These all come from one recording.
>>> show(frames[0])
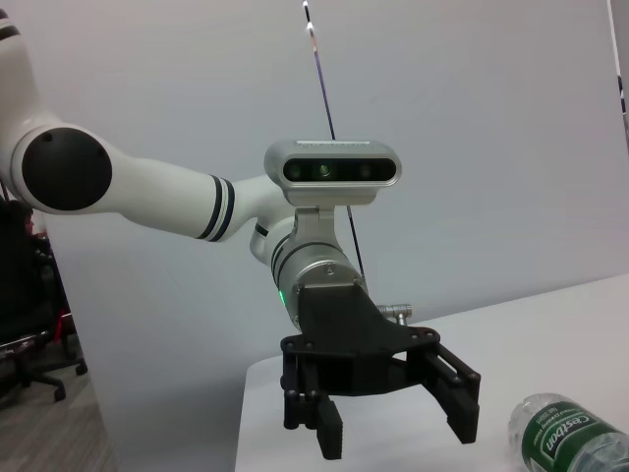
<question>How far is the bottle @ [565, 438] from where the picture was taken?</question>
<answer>39.4 cm</answer>
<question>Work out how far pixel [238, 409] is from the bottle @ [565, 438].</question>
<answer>58.0 cm</answer>
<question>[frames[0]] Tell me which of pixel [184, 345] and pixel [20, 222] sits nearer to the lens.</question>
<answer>Pixel [184, 345]</answer>
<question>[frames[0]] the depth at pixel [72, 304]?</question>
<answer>85.2 cm</answer>
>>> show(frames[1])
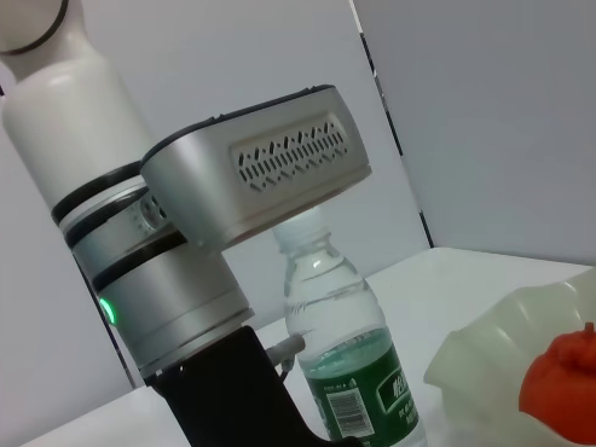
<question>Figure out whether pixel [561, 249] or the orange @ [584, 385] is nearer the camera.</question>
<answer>The orange @ [584, 385]</answer>
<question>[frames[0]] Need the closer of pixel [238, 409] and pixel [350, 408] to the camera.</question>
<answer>Pixel [350, 408]</answer>
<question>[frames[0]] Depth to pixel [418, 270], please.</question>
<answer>87.8 cm</answer>
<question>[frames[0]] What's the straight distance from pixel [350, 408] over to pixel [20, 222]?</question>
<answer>204.5 cm</answer>
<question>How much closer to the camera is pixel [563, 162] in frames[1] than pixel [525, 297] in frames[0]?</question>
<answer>21.1 cm</answer>
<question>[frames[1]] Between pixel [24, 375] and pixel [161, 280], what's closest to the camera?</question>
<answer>Pixel [161, 280]</answer>
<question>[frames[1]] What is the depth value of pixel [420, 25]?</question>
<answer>78.4 cm</answer>
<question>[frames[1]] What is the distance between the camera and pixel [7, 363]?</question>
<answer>80.0 cm</answer>
